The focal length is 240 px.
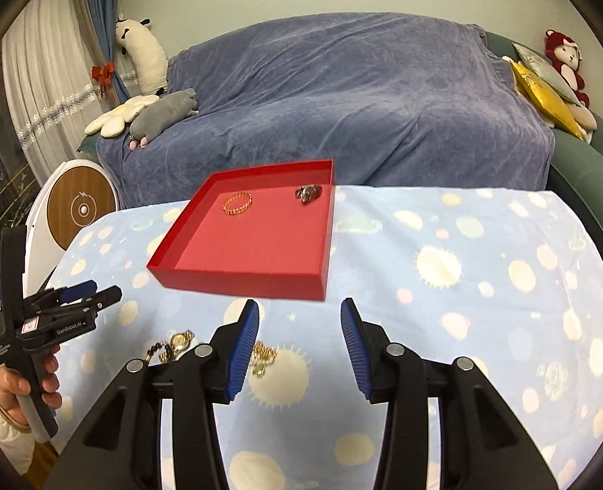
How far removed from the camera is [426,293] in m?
0.244

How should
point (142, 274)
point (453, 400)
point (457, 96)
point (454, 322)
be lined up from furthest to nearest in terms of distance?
1. point (457, 96)
2. point (142, 274)
3. point (454, 322)
4. point (453, 400)

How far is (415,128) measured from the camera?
687 mm

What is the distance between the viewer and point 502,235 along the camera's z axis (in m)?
0.273

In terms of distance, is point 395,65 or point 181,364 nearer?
point 181,364

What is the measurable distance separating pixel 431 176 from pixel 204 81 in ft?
4.520

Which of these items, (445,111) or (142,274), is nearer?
(142,274)

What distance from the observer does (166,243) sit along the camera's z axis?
32.4cm

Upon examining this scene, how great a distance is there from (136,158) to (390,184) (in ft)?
3.879

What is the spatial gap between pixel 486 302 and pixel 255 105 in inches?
45.39

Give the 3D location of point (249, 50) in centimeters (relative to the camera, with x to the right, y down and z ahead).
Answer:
(-29.0, -109.6, 100.9)

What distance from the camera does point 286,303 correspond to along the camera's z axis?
271 mm

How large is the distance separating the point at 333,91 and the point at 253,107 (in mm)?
379

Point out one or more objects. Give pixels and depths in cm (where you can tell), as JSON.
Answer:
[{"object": "silver watch", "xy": [309, 193], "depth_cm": 38.7}, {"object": "red tray", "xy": [239, 279], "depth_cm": 25.6}, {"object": "gold watch", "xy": [178, 342], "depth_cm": 24.0}, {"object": "gold bracelet", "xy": [237, 201]}, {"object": "purple-blue cover", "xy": [337, 97], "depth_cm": 84.7}]

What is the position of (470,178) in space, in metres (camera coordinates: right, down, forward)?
(0.616, -0.239, 0.694)

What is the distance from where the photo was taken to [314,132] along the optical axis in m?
0.765

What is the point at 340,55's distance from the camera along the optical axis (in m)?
0.887

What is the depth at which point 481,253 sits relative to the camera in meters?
0.263
